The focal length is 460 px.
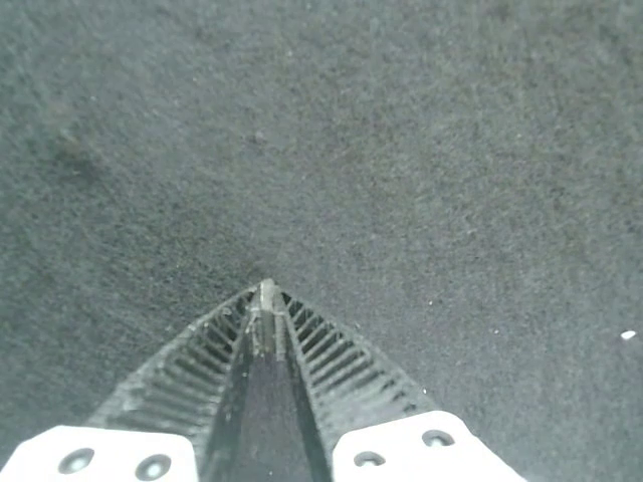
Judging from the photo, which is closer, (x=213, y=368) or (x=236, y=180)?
(x=213, y=368)

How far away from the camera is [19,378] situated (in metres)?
0.123

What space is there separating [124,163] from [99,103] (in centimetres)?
1.7

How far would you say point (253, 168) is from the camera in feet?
0.408

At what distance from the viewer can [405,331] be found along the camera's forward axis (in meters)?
0.128

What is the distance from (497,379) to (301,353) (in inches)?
2.50

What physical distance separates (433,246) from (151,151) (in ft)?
0.268

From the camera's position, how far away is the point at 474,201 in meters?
0.129

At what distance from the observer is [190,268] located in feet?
0.408

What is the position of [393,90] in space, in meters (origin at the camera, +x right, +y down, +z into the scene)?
(0.022, -0.040, 0.126)

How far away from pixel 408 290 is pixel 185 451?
0.248 feet

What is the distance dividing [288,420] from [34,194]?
91mm

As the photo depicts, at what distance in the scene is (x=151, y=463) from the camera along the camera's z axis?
0.071 m

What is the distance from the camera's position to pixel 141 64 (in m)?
0.122

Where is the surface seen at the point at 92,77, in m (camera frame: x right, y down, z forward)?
(-0.058, -0.041, 0.121)

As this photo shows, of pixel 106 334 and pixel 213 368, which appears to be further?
pixel 106 334

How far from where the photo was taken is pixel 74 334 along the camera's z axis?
12.3 centimetres

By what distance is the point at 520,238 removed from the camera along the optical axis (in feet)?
0.425

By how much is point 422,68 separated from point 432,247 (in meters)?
0.050

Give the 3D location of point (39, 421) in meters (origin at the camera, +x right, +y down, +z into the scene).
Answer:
(-0.074, 0.050, 0.123)
